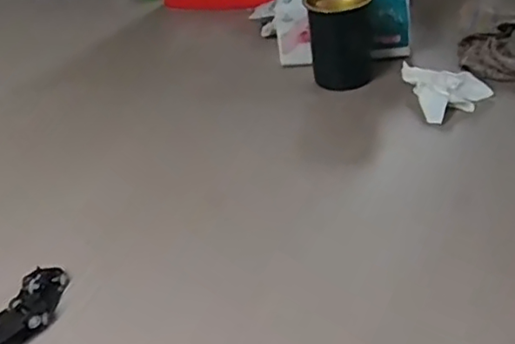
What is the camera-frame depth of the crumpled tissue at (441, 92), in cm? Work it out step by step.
Edge pixels: (402, 78), (493, 93)
Actual span parallel to the image plane ≈ 9.8 cm
Span in pixels = sqrt((493 - 402)^2 + (93 - 78)^2) = 92 px
Focal length ≈ 630 px
Distance = focal length * actual span / span in pixels = 630 * 9.8 / 92 = 67.1 cm
